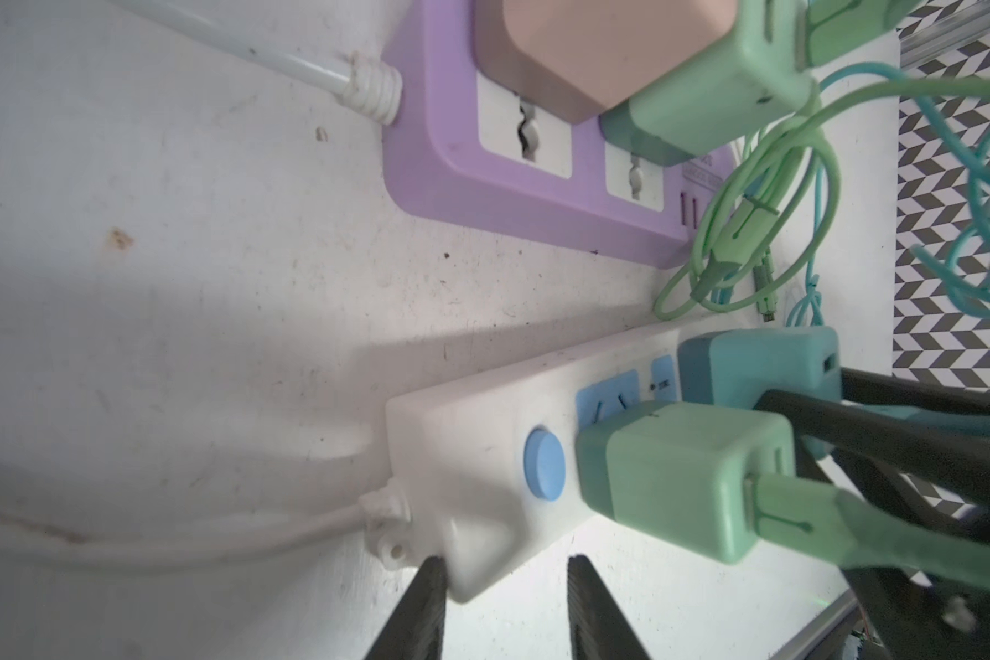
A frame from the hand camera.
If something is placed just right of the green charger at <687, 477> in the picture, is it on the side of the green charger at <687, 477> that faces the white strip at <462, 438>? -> no
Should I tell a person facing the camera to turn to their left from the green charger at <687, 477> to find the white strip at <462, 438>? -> no
